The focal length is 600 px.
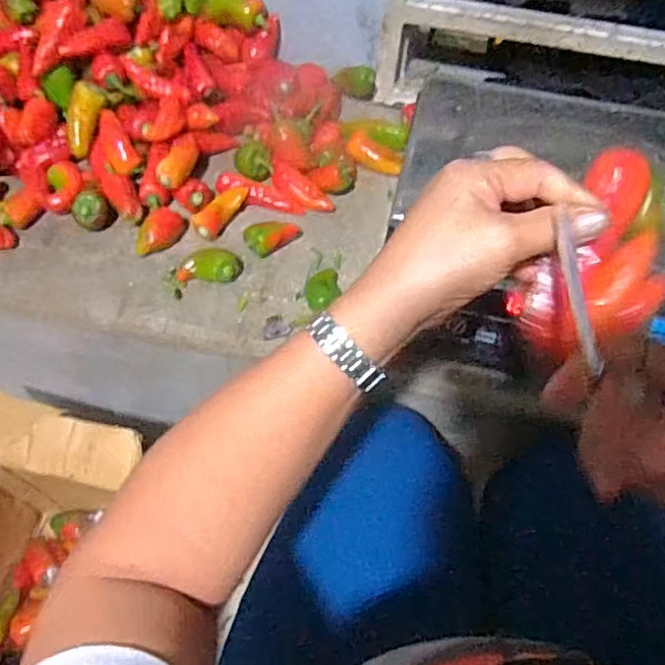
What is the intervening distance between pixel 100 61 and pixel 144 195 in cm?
18.6

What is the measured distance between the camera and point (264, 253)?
2.185 feet

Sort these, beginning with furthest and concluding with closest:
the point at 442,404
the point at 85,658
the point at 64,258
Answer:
the point at 64,258 > the point at 442,404 > the point at 85,658

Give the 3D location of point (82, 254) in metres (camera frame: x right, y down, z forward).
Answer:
(-0.283, -0.088, 0.678)

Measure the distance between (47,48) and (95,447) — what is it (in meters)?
0.47

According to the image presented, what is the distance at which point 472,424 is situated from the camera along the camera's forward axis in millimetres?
606

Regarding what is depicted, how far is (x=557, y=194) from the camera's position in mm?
290

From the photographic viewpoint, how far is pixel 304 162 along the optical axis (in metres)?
0.72

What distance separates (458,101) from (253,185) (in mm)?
252

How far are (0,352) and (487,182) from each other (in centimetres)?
71.1

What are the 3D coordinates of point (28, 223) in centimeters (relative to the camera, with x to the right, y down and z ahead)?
(-35.4, -12.7, 69.6)

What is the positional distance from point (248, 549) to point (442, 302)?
0.16m

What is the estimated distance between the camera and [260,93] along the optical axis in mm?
753

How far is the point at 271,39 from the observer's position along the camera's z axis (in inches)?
30.34

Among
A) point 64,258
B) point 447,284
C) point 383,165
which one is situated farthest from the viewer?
point 383,165

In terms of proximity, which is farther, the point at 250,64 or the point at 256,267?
the point at 250,64

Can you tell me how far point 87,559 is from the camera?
0.922ft

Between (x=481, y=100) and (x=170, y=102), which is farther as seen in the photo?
(x=170, y=102)

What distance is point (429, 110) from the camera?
665mm

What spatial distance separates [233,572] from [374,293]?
158 mm

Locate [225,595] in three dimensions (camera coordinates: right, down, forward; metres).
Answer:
(-0.055, 0.134, 0.304)

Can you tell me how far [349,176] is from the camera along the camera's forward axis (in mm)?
708

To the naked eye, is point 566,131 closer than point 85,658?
No
